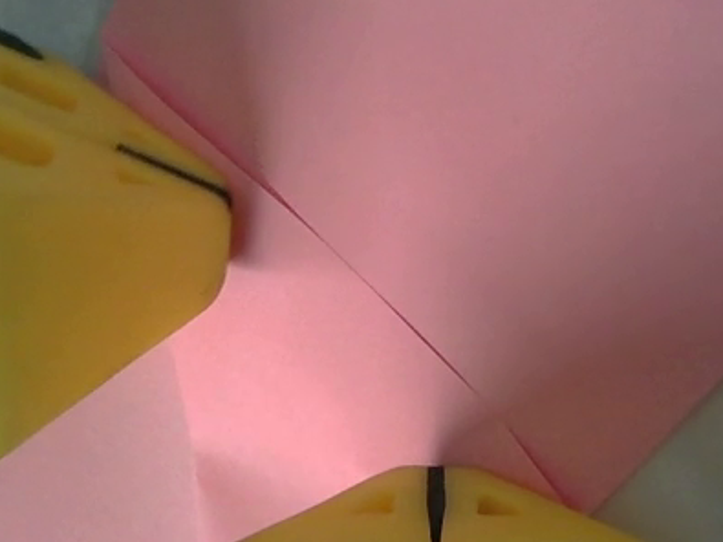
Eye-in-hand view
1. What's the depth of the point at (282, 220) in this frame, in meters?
0.103 meters
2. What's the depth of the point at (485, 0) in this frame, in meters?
0.077 meters
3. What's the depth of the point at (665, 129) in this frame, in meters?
0.069 meters
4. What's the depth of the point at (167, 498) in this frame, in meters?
0.135 meters
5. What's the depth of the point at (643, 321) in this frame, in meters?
0.075 meters
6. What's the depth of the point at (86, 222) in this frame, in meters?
0.081 meters
